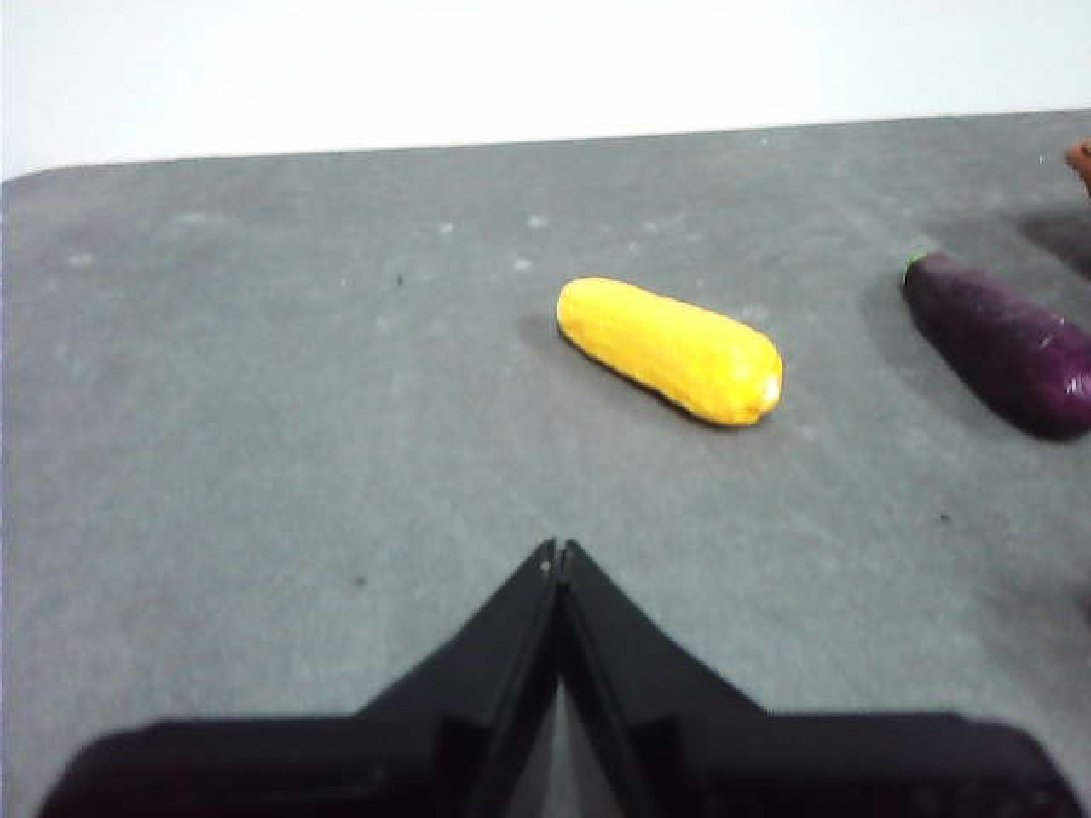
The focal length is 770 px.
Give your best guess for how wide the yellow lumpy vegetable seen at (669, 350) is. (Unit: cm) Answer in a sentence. Width-wise, the yellow lumpy vegetable seen at (669, 350) comes in at 4.3 centimeters.
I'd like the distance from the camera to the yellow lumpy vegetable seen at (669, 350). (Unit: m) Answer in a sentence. The distance from the camera to the yellow lumpy vegetable seen at (669, 350) is 0.347 meters.
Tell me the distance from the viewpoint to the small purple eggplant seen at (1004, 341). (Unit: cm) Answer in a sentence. Seen from the camera, the small purple eggplant seen at (1004, 341) lies at a depth of 34.6 centimeters.
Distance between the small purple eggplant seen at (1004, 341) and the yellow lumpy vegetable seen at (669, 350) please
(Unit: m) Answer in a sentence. The small purple eggplant seen at (1004, 341) and the yellow lumpy vegetable seen at (669, 350) sit about 0.149 meters from each other.
